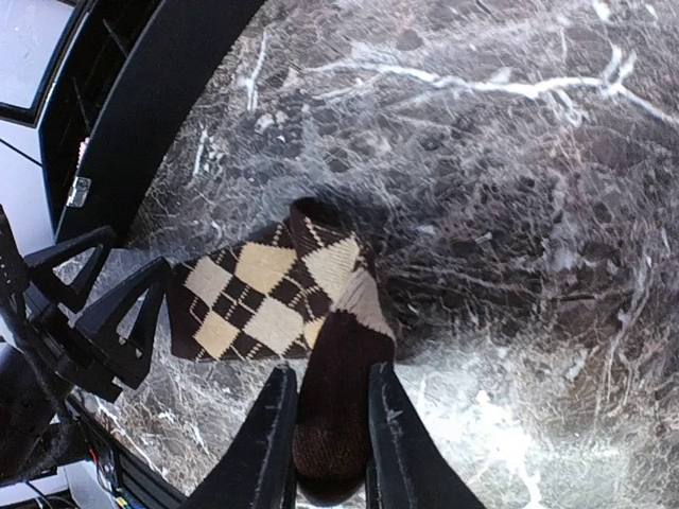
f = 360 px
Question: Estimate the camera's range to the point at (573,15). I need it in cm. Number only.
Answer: 13.3

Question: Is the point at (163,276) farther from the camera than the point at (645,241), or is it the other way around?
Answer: point at (163,276)

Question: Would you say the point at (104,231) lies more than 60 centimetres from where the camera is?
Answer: nope

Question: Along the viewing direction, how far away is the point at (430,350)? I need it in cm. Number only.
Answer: 17.3

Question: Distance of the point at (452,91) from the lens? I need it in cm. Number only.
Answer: 17.0

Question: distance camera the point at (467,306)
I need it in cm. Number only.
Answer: 16.5

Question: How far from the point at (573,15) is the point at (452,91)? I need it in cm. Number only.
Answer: 8.5

